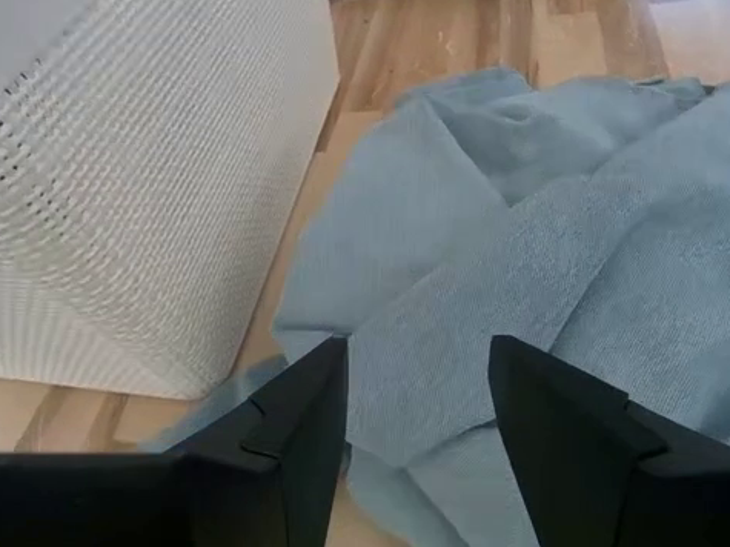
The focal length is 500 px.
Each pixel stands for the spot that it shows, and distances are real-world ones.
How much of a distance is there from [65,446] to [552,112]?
329 millimetres

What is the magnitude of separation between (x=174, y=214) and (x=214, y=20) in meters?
0.094

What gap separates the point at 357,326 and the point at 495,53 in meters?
0.371

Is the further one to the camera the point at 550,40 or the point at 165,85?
the point at 550,40

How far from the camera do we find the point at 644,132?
0.723 ft

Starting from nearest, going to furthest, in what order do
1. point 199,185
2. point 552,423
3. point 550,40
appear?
point 552,423 < point 199,185 < point 550,40

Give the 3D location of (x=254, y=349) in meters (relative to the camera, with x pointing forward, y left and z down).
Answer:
(0.310, 0.069, 0.047)

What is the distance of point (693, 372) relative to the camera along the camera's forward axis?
0.166m

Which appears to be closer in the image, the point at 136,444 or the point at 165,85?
the point at 165,85

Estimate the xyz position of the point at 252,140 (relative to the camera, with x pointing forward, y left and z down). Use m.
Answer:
(0.288, 0.065, -0.077)

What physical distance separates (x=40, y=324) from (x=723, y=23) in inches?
22.10

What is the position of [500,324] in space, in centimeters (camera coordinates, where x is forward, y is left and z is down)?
(17.6, -4.8, 1.8)

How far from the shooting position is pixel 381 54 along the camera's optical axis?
0.502m

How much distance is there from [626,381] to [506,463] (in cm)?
4.9

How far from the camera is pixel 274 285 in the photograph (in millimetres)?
336

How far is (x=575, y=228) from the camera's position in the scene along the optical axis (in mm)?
182

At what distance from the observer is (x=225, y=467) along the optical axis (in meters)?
0.044

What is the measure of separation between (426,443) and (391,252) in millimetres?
77

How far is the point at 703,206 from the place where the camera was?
18.5 cm

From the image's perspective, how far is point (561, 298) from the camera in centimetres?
17.4

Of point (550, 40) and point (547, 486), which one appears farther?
point (550, 40)

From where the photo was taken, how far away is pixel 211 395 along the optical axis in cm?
29.3

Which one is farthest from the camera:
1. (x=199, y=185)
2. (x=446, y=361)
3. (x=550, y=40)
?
(x=550, y=40)
